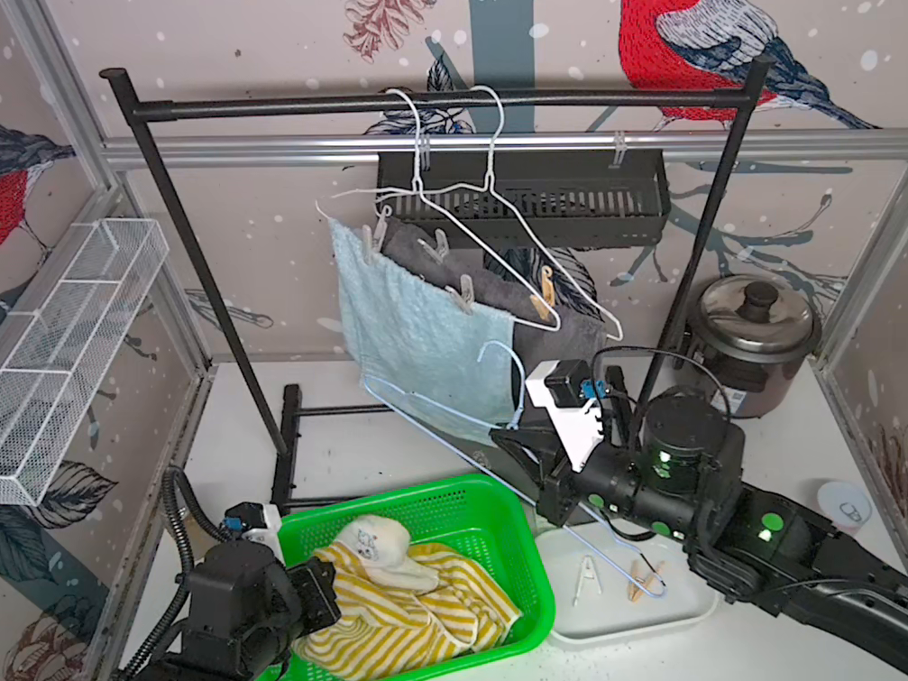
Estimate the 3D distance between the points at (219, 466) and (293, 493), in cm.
14.3
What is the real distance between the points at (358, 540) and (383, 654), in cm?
15.9
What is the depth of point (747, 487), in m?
0.537
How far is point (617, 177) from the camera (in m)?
0.944
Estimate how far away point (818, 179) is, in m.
1.004
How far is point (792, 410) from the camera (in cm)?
113.0
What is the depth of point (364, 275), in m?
0.867
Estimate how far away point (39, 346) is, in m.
0.792
